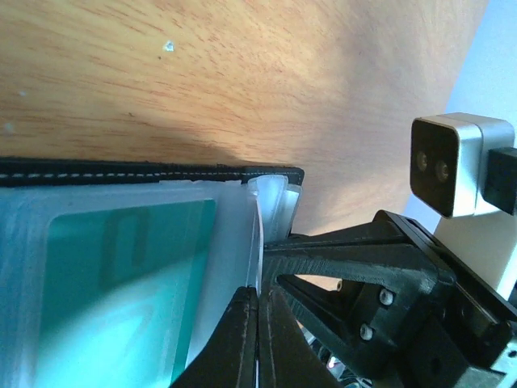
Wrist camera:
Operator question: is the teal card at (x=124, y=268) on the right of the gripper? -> No
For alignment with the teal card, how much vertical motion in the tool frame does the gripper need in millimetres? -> Up 16 millimeters
